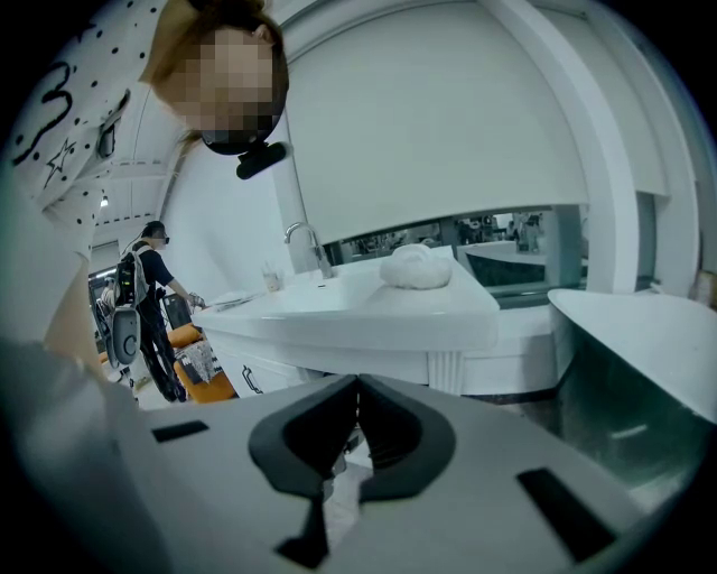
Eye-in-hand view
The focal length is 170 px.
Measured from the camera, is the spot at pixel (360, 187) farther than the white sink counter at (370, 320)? yep
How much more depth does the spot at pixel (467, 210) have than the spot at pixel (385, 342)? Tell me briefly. It's 43.5 centimeters deeper.
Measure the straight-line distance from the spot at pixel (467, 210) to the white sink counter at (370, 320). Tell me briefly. 74.0 centimeters or so.
